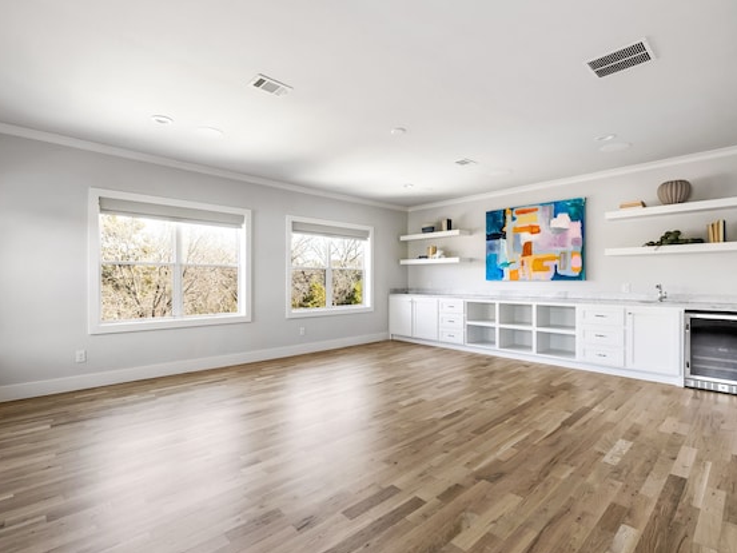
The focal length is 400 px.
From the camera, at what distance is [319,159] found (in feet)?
15.5

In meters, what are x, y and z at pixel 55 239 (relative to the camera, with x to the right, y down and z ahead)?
(-3.14, -0.37, 3.85)

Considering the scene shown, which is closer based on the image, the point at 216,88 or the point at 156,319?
the point at 216,88

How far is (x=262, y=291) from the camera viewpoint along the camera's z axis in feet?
18.2

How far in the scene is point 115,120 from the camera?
11.5ft

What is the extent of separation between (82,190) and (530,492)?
15.6 feet

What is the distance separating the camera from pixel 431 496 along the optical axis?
2121 millimetres

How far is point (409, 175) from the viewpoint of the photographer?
18.0 ft

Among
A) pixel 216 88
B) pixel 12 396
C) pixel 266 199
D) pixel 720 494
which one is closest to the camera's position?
pixel 720 494

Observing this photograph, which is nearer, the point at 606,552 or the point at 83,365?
the point at 606,552

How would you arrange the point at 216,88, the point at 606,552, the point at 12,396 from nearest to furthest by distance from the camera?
the point at 606,552, the point at 216,88, the point at 12,396

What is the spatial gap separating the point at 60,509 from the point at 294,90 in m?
2.95

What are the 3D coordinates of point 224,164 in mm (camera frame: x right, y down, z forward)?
(-1798, -1393, 4915)

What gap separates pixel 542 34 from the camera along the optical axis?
240 cm

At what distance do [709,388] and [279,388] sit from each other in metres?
4.38

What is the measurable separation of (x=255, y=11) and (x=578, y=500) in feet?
10.1

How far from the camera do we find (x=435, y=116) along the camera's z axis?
3569 millimetres

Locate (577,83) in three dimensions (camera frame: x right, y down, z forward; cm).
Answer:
(151, -140, 301)

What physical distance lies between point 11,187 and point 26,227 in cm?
39

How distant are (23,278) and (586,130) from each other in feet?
18.3

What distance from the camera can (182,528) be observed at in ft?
5.88

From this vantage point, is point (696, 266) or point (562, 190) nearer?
point (696, 266)

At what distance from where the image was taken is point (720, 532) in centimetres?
189
